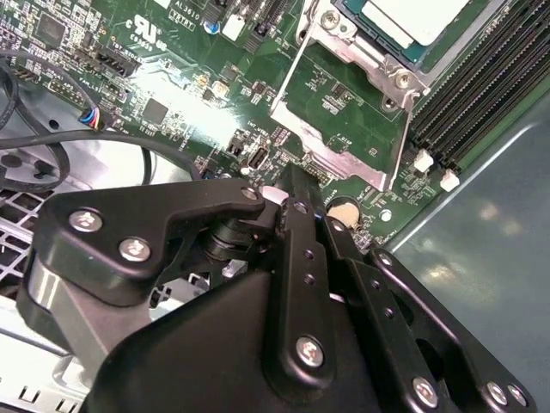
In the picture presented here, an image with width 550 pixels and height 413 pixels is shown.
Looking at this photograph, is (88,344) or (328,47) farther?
(328,47)

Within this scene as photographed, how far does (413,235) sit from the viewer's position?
0.212 meters

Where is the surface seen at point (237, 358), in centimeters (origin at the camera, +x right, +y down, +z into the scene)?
(-0.7, 2.8, 6.3)

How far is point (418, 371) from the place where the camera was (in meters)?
0.071

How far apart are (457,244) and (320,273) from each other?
0.438 feet

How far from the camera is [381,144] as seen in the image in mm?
192

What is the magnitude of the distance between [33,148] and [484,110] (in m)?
0.262

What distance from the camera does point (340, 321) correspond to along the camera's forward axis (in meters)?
0.086

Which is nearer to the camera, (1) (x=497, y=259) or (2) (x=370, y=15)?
(2) (x=370, y=15)

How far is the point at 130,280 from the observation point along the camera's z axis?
2.53 inches

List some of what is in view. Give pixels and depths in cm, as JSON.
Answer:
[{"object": "cpu", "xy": [420, 15], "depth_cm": 15.2}]

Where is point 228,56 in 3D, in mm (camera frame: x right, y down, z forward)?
(-23, -74, 169)

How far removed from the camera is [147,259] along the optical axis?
0.225ft

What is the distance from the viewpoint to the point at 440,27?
0.154 meters

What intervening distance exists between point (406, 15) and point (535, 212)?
11.4 cm

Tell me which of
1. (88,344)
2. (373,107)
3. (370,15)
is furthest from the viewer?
(373,107)

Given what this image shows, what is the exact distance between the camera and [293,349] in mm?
61
